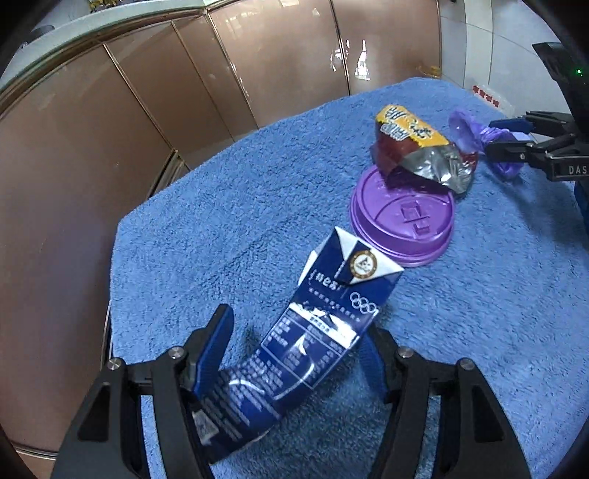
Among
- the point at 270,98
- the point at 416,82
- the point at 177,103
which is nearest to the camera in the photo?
the point at 416,82

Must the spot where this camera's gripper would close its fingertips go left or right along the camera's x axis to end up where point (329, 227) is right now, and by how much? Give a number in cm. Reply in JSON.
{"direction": "right", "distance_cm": 2.8}

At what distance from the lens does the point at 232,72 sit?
0.698 meters

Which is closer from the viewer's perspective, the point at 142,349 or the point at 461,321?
the point at 461,321

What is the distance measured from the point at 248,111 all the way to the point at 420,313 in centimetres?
101.8

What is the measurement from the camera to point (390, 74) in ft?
2.241

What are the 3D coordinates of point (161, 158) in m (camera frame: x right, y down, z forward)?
(-0.255, -0.175, 0.368)

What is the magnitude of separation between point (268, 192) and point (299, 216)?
42mm

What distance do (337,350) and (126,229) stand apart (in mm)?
283

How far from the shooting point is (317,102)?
85.4cm

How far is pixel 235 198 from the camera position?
203 mm

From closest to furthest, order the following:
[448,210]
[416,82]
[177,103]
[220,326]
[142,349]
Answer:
[220,326]
[448,210]
[142,349]
[416,82]
[177,103]

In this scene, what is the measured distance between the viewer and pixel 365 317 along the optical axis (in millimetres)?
92

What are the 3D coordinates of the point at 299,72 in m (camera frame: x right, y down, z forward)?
(0.033, -0.716, 0.723)

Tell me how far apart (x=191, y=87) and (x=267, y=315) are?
2.033 feet

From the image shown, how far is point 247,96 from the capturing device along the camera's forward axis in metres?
0.819

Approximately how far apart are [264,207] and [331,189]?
0.189ft

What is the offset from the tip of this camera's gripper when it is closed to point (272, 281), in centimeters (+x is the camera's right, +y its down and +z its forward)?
(-1.3, -1.2, 2.4)

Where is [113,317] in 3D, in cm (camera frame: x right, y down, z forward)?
(-19.1, 7.5, 17.9)

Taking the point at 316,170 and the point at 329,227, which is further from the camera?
the point at 316,170

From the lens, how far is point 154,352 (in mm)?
149

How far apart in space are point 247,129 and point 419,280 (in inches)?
36.08

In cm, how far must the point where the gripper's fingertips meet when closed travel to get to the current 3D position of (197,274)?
8.9

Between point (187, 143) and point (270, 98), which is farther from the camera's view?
point (270, 98)

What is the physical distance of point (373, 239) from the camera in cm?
13.9

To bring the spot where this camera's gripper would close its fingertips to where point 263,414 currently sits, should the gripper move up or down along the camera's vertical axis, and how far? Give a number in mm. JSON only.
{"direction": "down", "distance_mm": 38}

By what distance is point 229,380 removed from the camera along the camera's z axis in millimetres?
88
